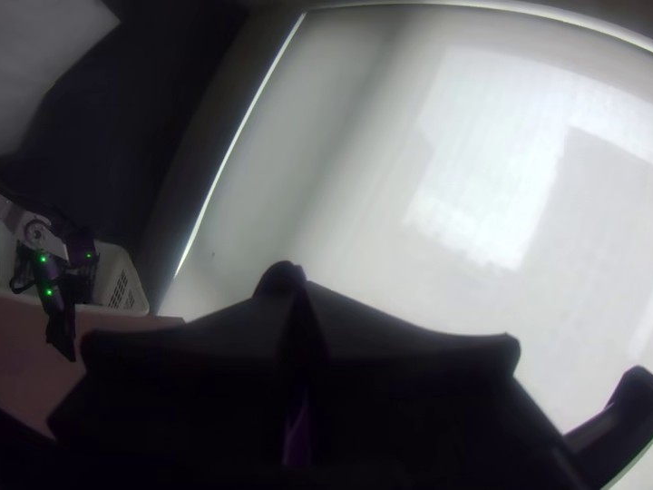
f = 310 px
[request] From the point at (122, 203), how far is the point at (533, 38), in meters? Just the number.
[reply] 1.88
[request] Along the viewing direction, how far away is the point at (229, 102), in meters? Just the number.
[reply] 1.23
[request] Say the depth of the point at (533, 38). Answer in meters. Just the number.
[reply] 0.50
